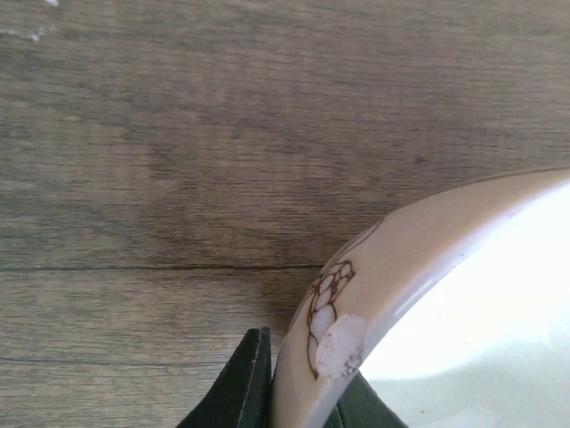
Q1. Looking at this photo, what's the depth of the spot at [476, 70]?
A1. The depth is 4.7 in.

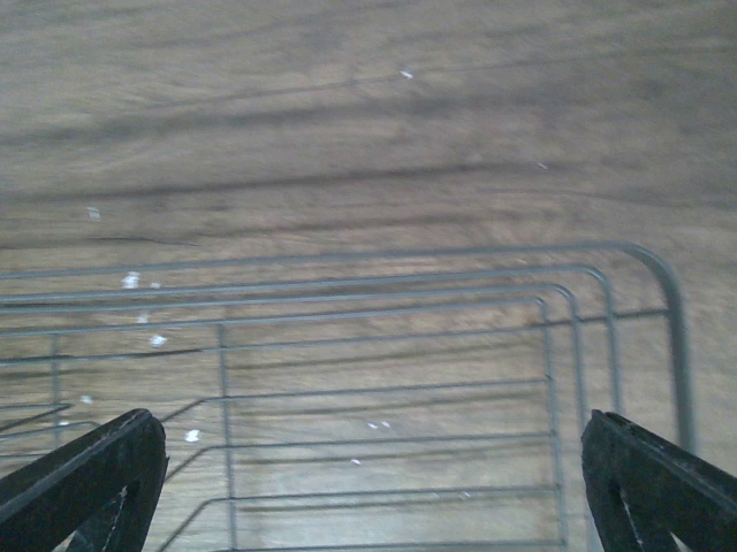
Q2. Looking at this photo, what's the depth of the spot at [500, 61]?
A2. The depth is 11.3 in.

